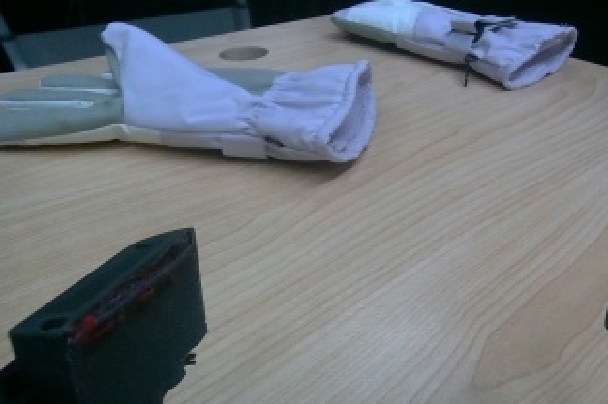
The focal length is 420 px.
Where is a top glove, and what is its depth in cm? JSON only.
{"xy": [516, 51], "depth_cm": 34.3}
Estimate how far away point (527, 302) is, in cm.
16.8
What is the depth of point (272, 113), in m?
0.230
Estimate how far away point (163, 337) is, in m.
0.073
